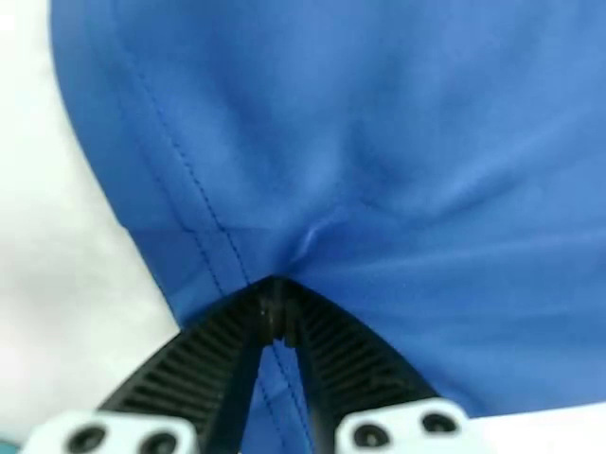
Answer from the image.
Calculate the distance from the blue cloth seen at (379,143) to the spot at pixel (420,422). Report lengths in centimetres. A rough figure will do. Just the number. 6
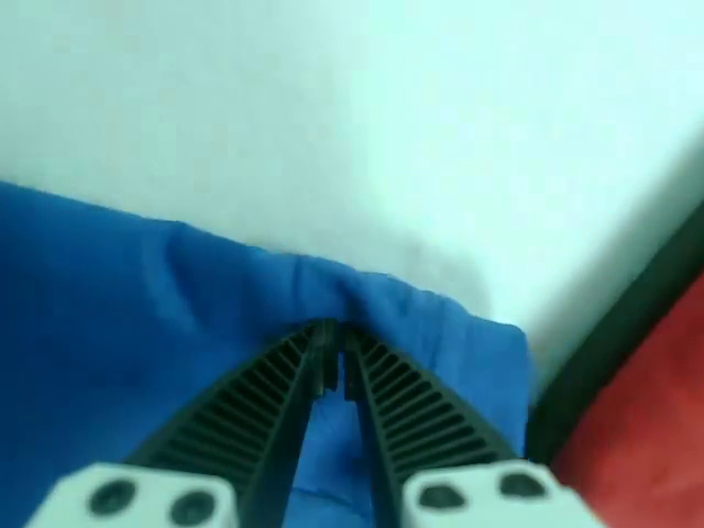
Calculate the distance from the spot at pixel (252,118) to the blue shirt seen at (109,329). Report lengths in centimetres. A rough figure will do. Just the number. 7
